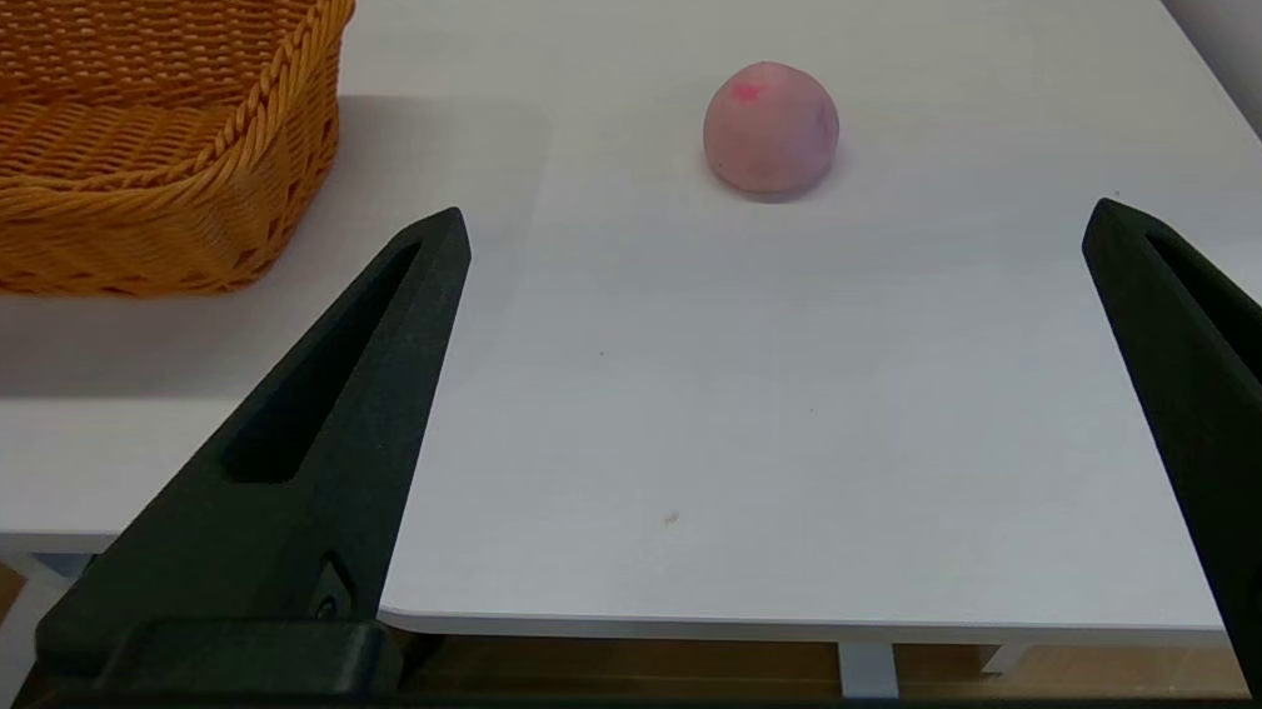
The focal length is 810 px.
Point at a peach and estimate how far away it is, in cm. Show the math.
Position in the image: (771, 130)
Endpoints: (706, 110), (836, 154)
Span in pixels = sqrt((836 - 706)^2 + (154 - 110)^2) = 137 px
True span: about 6.1 cm
Depth = focal length * true span / span in pixels = 810 * 6.1 / 137 = 36.1 cm
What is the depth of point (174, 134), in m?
0.399
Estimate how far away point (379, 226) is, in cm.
35.5
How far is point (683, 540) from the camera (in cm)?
25.3
